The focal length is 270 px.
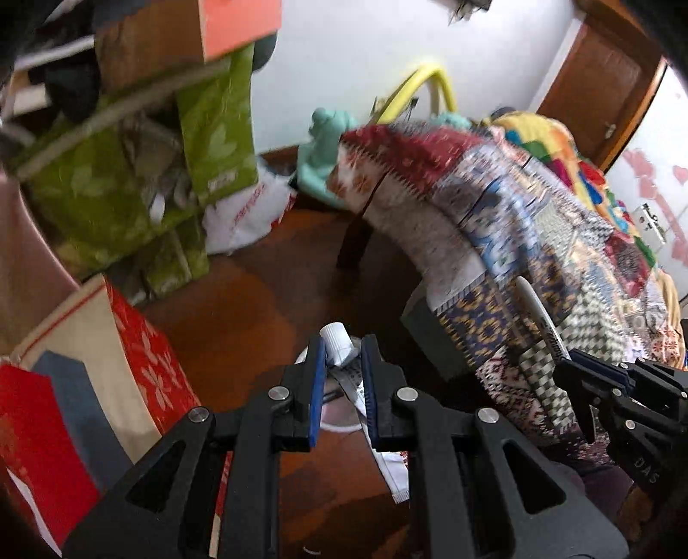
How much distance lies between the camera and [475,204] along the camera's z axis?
36.1 cm

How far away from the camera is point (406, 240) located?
46.3cm

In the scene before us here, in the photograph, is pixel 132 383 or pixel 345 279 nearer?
pixel 132 383

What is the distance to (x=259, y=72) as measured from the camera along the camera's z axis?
0.65 meters

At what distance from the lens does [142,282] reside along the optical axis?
1.869 ft

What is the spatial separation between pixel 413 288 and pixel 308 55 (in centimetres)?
91.0

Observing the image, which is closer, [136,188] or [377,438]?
[377,438]

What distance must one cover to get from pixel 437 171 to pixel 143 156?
477 mm

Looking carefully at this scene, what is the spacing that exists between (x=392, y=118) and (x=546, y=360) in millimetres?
1135

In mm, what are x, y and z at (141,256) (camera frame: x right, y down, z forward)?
(-488, -51, 494)

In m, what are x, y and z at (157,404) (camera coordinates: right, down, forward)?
(-0.278, 0.188, 0.284)

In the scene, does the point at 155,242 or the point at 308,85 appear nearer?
the point at 155,242

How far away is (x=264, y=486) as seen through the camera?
4.4cm

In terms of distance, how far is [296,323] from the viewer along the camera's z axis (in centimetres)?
70.8

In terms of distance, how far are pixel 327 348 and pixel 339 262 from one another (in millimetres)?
655

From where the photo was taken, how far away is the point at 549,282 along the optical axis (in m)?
0.34

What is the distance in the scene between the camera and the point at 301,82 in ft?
2.54

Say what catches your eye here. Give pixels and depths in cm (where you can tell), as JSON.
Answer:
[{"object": "brown wooden door", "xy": [602, 82]}, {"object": "white wall", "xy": [357, 52], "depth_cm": 75.7}, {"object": "dark reddish-brown floor", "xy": [258, 301], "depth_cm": 71.6}, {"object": "brighter multicoloured blanket", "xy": [555, 142]}]
